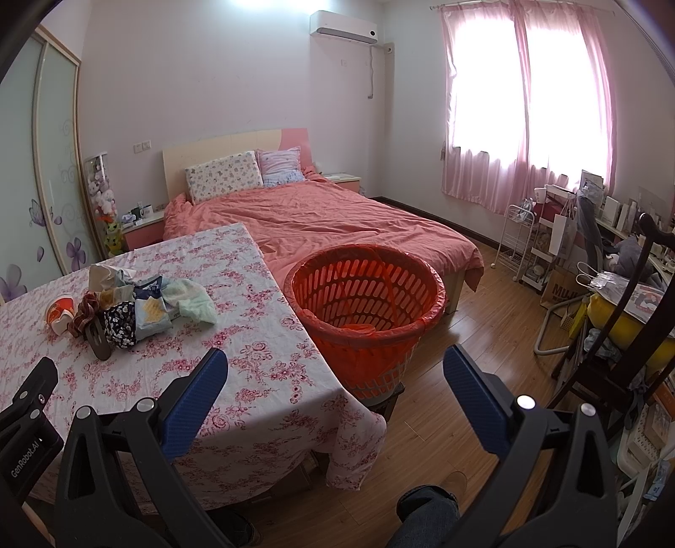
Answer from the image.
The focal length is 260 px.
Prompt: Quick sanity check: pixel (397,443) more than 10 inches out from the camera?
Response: Yes.

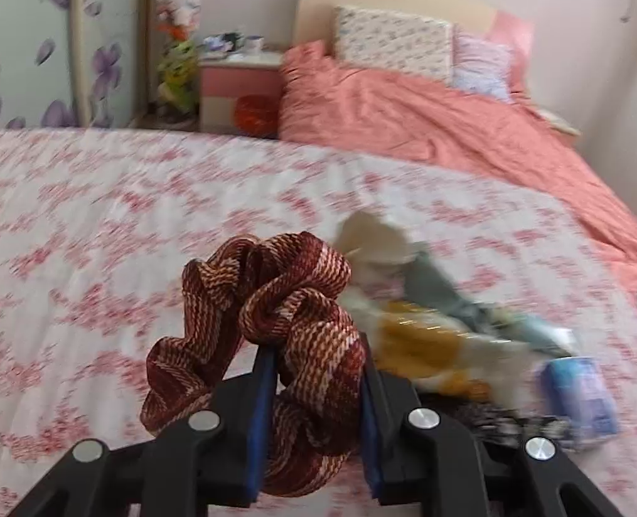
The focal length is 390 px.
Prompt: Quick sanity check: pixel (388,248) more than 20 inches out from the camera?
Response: No.

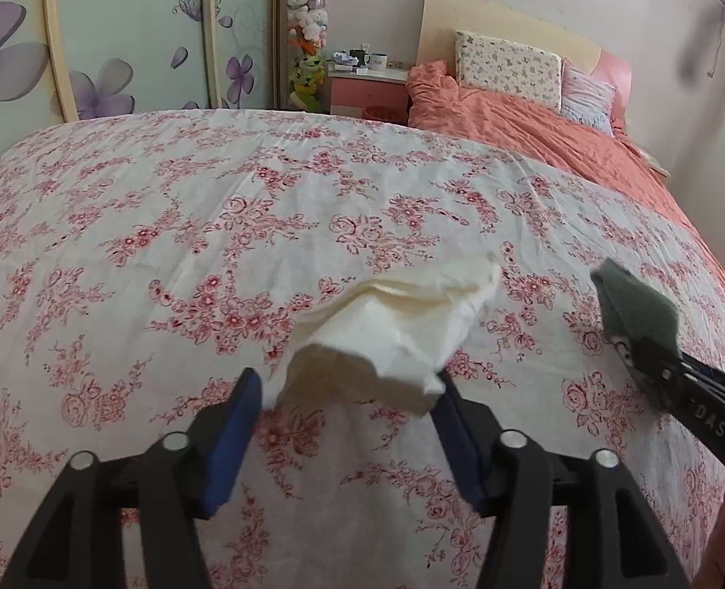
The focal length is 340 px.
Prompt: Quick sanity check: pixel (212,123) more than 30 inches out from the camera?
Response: No.

